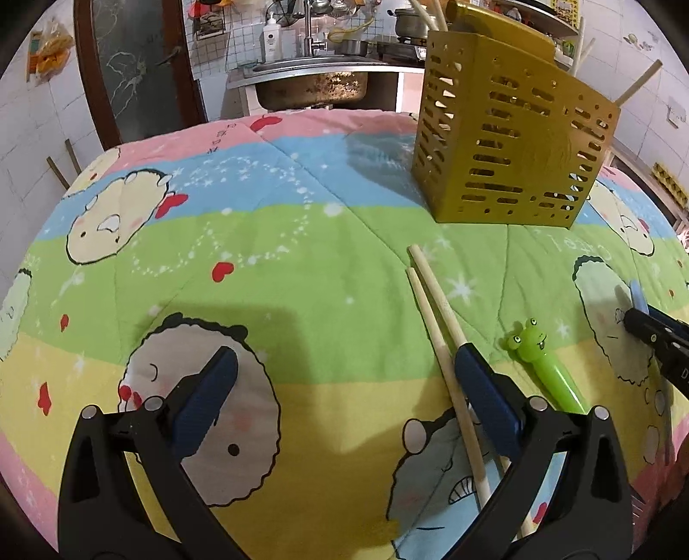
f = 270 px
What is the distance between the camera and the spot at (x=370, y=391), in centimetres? Maybe 10.7 centimetres.
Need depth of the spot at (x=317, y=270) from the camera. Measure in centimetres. Around 14.6 centimetres.
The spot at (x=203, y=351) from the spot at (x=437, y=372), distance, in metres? Estimated: 0.114 metres.
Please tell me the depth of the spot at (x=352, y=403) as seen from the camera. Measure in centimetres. The depth is 10.4 centimetres.
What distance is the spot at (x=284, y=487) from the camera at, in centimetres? It's 8.0 centimetres away.
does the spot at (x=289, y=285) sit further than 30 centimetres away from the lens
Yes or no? no
